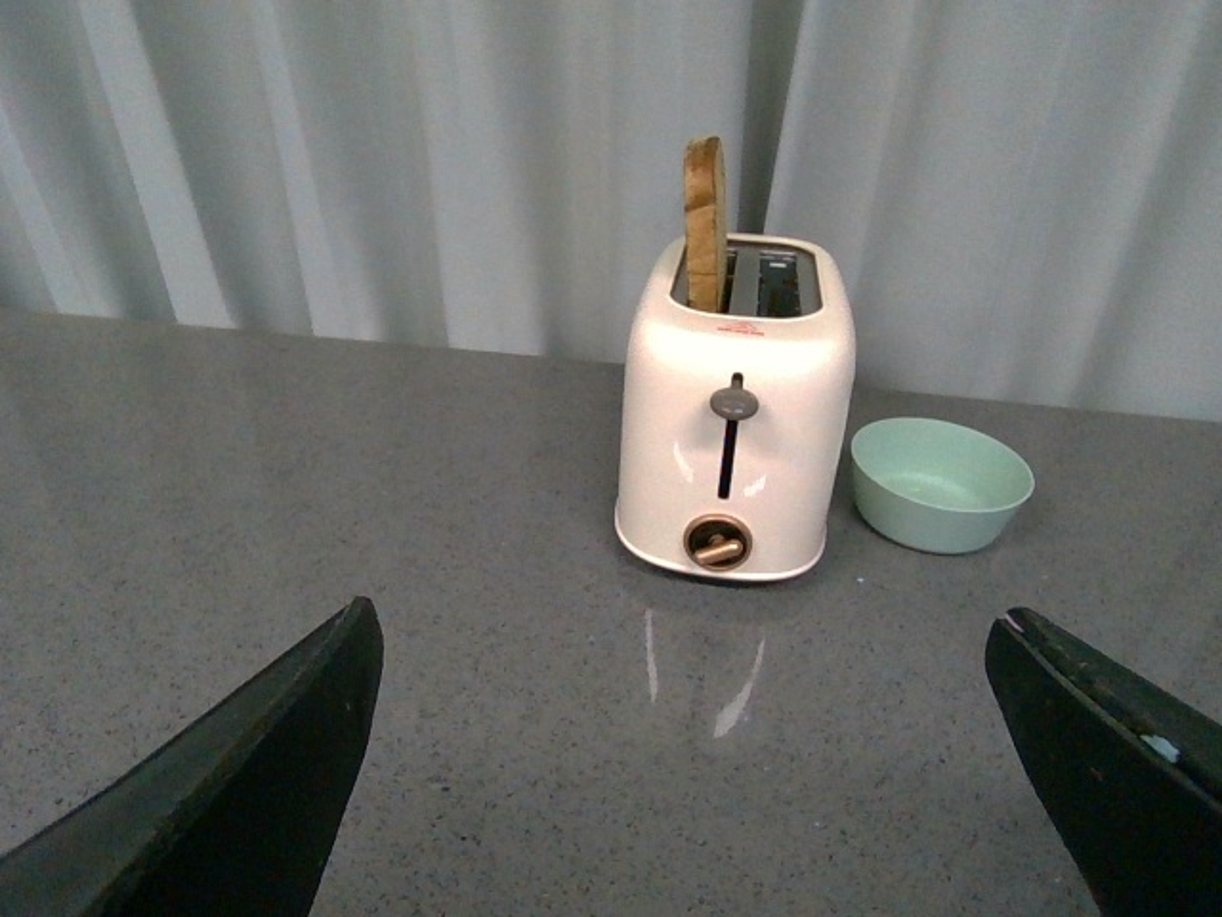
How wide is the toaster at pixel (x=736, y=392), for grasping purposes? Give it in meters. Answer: 0.118 meters
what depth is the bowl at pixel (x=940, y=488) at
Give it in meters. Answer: 0.571 meters
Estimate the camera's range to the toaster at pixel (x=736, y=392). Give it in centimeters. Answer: 37.5 centimeters
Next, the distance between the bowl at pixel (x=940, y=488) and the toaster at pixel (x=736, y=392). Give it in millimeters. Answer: 275 millimeters
